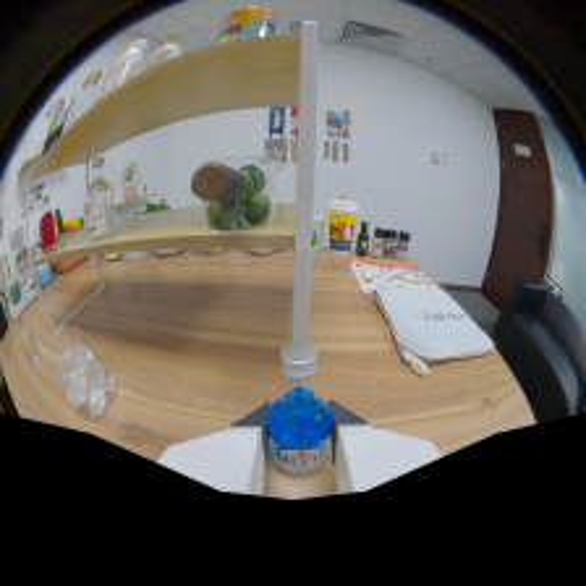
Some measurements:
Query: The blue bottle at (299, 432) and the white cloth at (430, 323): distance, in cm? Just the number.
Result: 29.7
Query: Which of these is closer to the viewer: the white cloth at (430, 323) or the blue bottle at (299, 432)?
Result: blue bottle
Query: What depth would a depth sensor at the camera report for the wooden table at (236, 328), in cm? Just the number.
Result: 31.9
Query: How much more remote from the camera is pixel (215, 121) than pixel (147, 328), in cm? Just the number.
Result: 118.0
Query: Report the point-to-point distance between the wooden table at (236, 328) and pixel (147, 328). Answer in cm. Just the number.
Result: 14.7
